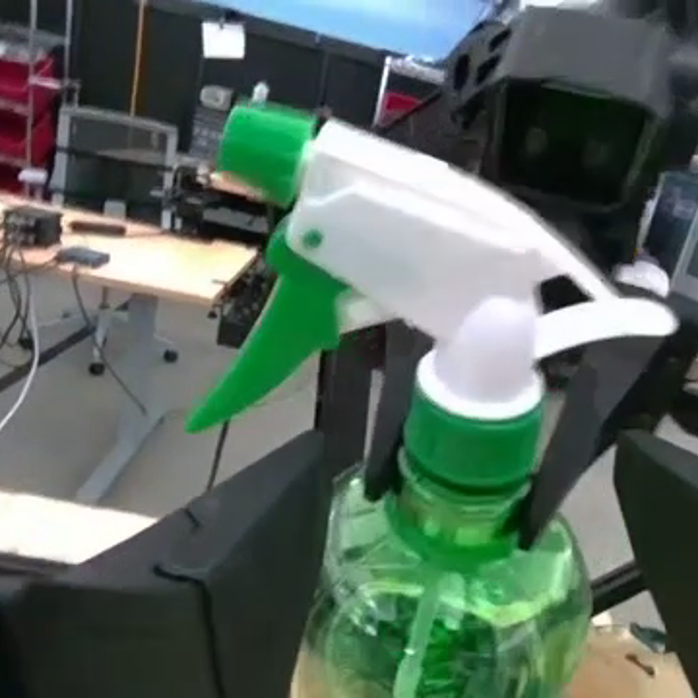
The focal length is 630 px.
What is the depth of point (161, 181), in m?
2.797
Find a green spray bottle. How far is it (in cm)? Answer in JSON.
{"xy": [448, 617], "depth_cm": 14.3}
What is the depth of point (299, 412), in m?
3.055
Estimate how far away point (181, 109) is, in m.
4.473
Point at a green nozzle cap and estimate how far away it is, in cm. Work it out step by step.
Pixel: (268, 132)
Opposite edges: (223, 139), (301, 161)
Apparent span = sqrt((301 - 223)**2 + (161 - 139)**2) = 81 px
Physical span ~ 1.3 cm
Distance = focal length * physical span / apparent span = 630 * 1.3 / 81 = 10.1 cm
